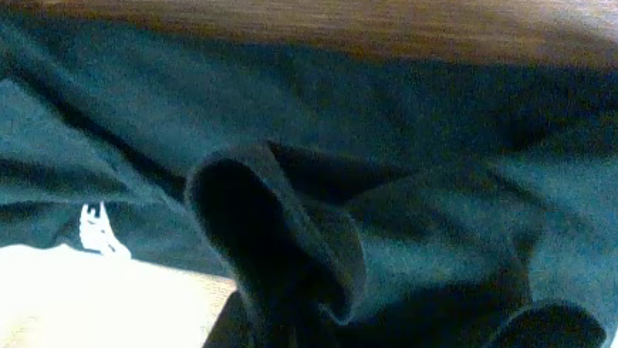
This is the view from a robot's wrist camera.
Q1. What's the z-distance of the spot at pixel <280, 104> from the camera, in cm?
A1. 18.5 cm.

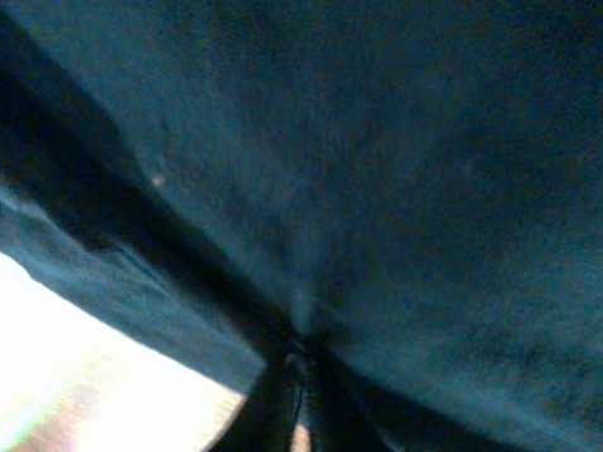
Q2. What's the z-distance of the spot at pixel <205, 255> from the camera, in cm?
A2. 9.0 cm.

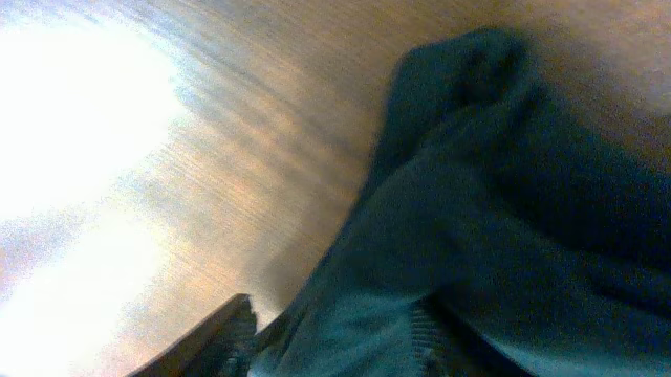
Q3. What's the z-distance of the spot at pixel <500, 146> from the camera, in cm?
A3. 10.4 cm.

